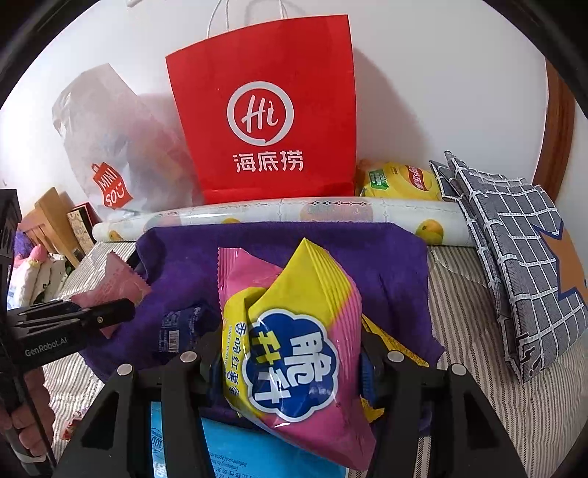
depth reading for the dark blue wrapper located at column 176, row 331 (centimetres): 18.0
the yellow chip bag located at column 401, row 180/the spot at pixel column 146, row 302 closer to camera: spot at pixel column 146, row 302
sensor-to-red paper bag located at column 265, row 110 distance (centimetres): 22.4
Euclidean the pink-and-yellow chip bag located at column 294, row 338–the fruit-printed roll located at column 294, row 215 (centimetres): 19.8
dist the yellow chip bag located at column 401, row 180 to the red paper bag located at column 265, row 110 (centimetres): 21.6
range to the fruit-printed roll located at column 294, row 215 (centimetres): 25.8
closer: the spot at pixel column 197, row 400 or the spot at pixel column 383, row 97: spot at pixel column 197, row 400
